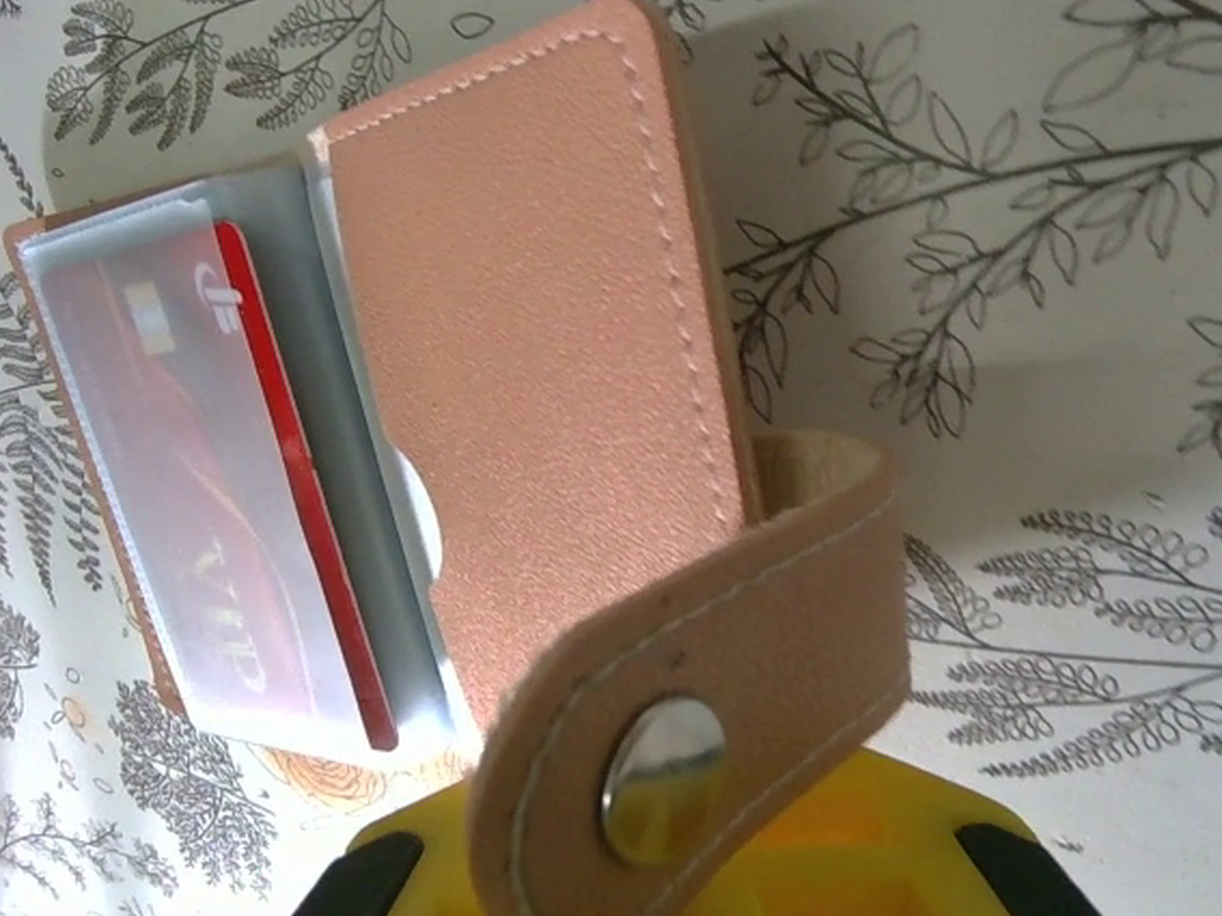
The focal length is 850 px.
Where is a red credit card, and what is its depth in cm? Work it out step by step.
Pixel: (164, 343)
Edge pixels: (135, 248), (289, 746)
Apparent span = sqrt((289 - 135)^2 + (746 - 248)^2) = 521 px
Physical span ≈ 8.5 cm
Depth = focal length * physical span / apparent span = 850 * 8.5 / 521 = 13.9 cm
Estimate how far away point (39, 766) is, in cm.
24.1
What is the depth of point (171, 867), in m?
0.222
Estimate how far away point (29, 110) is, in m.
0.155
